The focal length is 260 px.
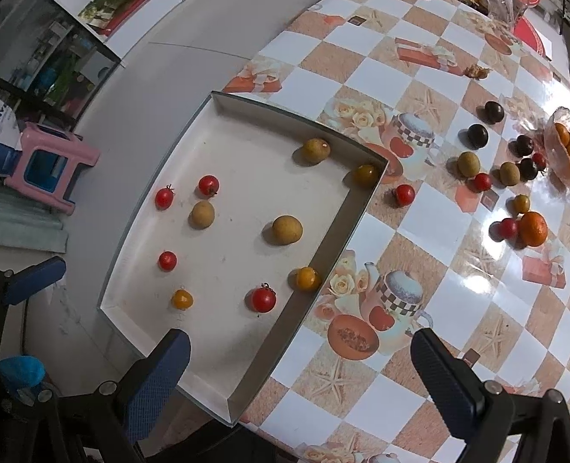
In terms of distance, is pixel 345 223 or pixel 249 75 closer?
pixel 345 223

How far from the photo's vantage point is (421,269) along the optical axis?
0.228 metres

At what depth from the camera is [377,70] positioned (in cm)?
27.1

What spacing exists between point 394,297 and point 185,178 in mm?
257

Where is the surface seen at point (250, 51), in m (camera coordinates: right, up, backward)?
(-0.169, 0.830, -1.001)

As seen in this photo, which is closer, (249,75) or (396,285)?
(396,285)

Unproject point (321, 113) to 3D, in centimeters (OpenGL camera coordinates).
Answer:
(3.9, 13.2, -27.3)

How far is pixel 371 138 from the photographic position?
0.848 ft

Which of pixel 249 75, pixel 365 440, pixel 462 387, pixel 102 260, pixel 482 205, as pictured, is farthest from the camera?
pixel 102 260

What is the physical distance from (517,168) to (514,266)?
11.1 centimetres

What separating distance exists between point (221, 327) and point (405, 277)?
188mm

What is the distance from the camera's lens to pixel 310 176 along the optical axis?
26.0cm

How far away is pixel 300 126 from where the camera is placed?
25.4 centimetres

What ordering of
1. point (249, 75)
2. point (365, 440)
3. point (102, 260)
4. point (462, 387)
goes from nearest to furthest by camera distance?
point (462, 387) < point (365, 440) < point (249, 75) < point (102, 260)

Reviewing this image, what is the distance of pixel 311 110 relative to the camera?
276mm

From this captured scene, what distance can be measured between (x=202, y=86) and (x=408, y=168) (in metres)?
1.087

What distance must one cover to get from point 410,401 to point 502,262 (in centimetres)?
17.8

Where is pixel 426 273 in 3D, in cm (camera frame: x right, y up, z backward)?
(13.7, -3.8, -22.7)

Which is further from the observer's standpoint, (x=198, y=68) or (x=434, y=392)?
(x=198, y=68)

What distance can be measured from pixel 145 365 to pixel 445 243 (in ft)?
0.856

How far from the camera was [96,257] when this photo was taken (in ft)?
3.256

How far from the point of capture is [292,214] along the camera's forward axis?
0.839 feet

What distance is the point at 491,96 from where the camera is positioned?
23.8cm
